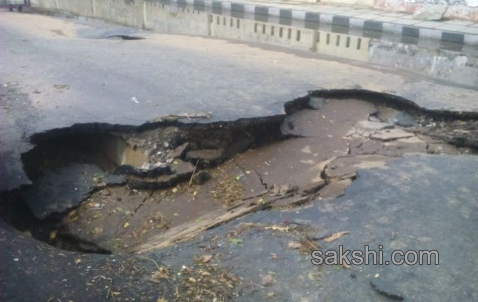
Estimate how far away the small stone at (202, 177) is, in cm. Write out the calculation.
Opposite edges: (192, 177), (211, 177)
Real size ≈ 14.6 cm
Apparent size = 211 - 192 = 19 px
Focal length ≈ 430 px
Distance from the camera = focal length × real size / apparent size = 430 × 14.6 / 19 = 330.4 cm
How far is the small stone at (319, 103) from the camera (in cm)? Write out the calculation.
Opposite edges: (308, 103), (326, 103)
Real size ≈ 18.4 cm
Apparent size = 326 - 308 = 18 px
Distance from the camera = focal length × real size / apparent size = 430 × 18.4 / 18 = 439.6 cm
